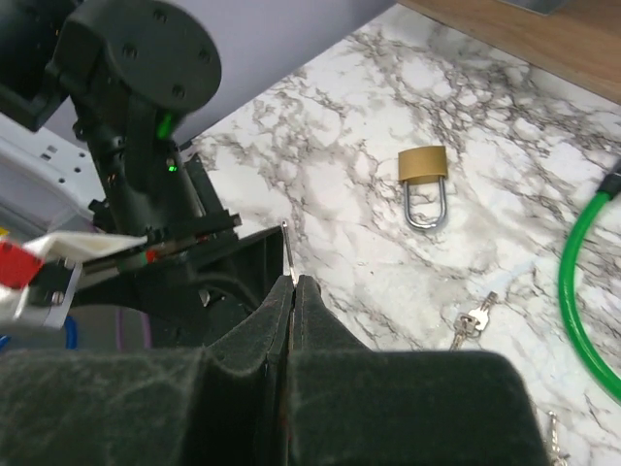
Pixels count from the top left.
- Farther one, the spot at pixel (301, 45) or the spot at pixel (100, 309)?
- The spot at pixel (301, 45)
- Which is further into the scene, the spot at pixel (251, 93) or the spot at pixel (188, 108)?
- The spot at pixel (251, 93)
- From the camera, how far is the spot at pixel (33, 203) in millimetres?
- 673 millimetres
- Which sits in front relative to the camera, the spot at pixel (298, 82) or the spot at pixel (126, 161)?
- The spot at pixel (126, 161)
- how far between the spot at pixel (100, 309) and the spot at pixel (301, 45)
[millimetres]
- 568 millimetres
- Estimate the true distance between the spot at pixel (298, 82) and the spot at pixel (251, 93). [millimetres]
- 115 millimetres
